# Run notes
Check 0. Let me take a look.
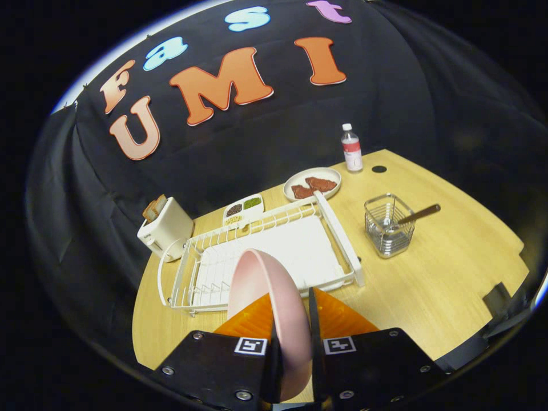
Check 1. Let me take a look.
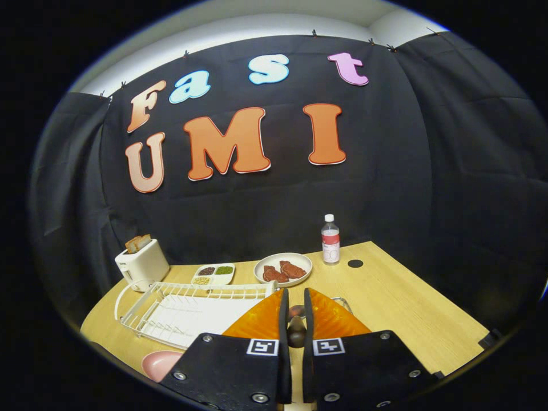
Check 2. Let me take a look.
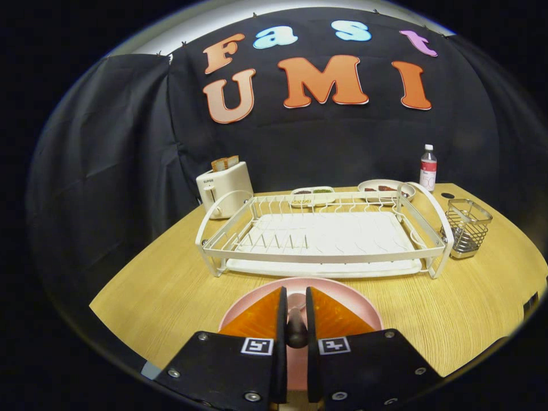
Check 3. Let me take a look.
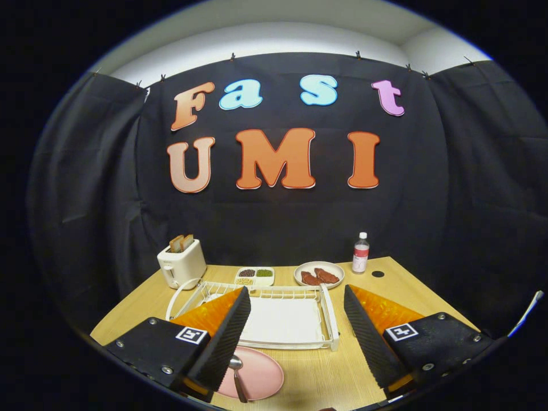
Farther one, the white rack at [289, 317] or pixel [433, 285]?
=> pixel [433, 285]
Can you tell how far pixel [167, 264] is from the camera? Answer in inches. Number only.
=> 21.0
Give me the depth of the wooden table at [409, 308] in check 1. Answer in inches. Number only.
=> 10.8
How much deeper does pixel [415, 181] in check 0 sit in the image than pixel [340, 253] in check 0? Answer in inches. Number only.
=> 3.2
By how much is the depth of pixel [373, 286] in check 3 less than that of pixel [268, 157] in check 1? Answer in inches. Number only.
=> 6.6
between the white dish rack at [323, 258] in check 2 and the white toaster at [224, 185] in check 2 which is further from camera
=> white toaster
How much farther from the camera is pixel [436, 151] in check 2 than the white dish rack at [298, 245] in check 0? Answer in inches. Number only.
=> 5.3
